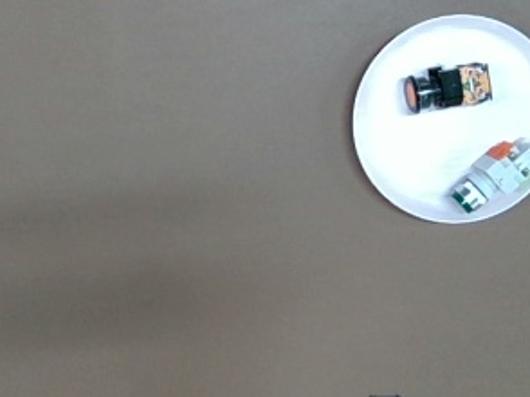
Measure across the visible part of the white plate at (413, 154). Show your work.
Real span ~ 18.5 cm
Edges: (458, 15), (458, 222)
Span in pixels = 222 - 15 = 207 px
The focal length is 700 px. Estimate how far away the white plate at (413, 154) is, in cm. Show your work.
Depth = focal length * real span / span in pixels = 700 * 18.5 / 207 = 62.6 cm
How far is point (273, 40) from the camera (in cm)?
63.1
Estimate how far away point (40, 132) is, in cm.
65.0
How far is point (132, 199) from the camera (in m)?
0.655
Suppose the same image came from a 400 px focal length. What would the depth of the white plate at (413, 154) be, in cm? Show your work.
Depth = focal length * real span / span in pixels = 400 * 18.5 / 207 = 35.7 cm
